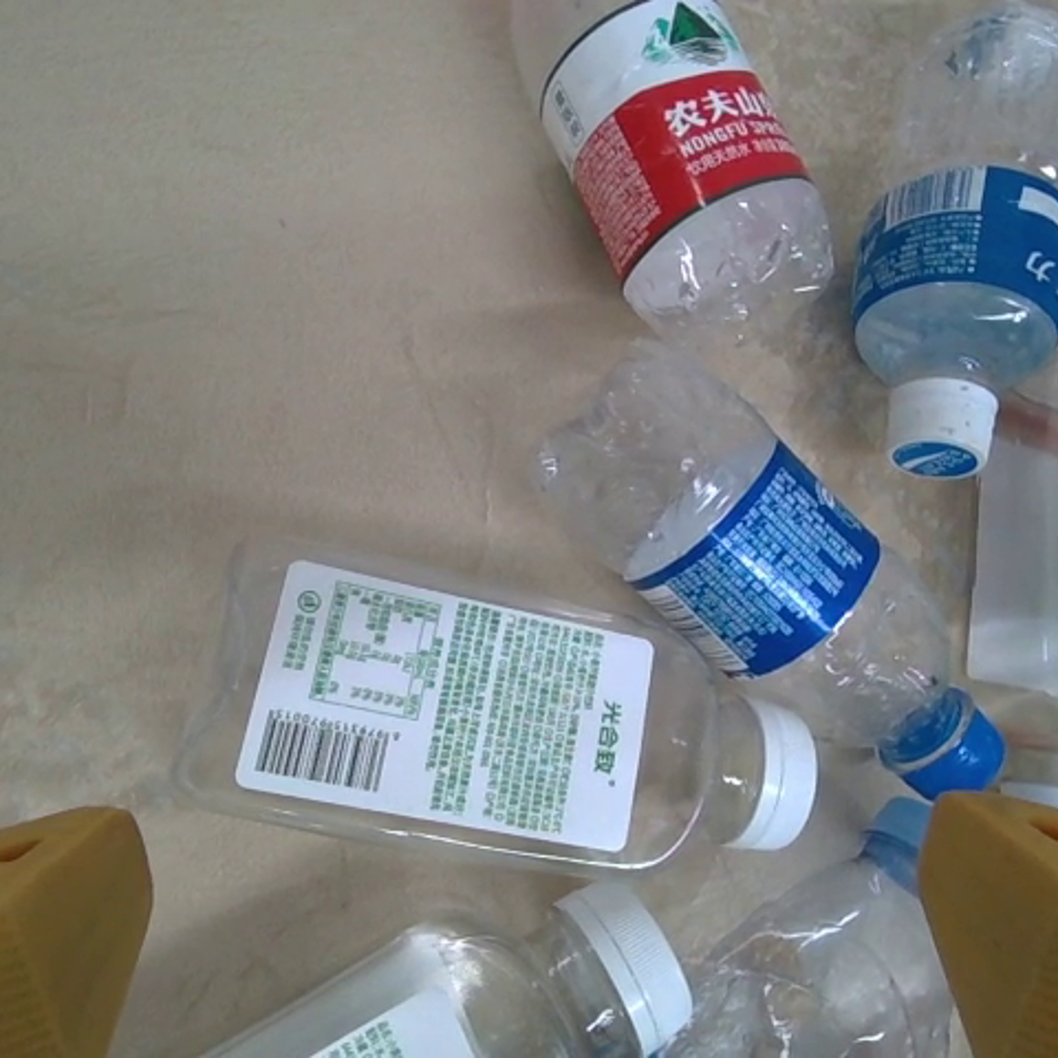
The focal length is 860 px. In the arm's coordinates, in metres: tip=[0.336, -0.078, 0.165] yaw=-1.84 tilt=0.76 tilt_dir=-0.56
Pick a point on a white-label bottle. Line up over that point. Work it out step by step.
White-label bottle: pixel (486, 708)
Where the gripper would land: (398, 795)
Offset right in the picture ≈ 0.020 m
Offset up in the picture ≈ 0.020 m
Picture right, in the arm's axes = (cos(yaw), sin(yaw)) = (cos(-1.84), sin(-1.84)) = (-0.266, -0.964)
Picture up, in the arm's axes = (-sin(yaw), cos(yaw)) = (0.964, -0.266)
Move = offset right × picture right + offset up × picture up = 0.020 × (-0.266, -0.964) + 0.020 × (0.964, -0.266) = (0.014, -0.025) m
Goal = tip + move = (0.336, -0.078) + (0.014, -0.025) = (0.350, -0.103) m
Length of the move = √(0.014² + (-0.025)²) = 0.029 m
Lined up before the move (within 0.02 m)? 0.029 ≥ 0.02, so no
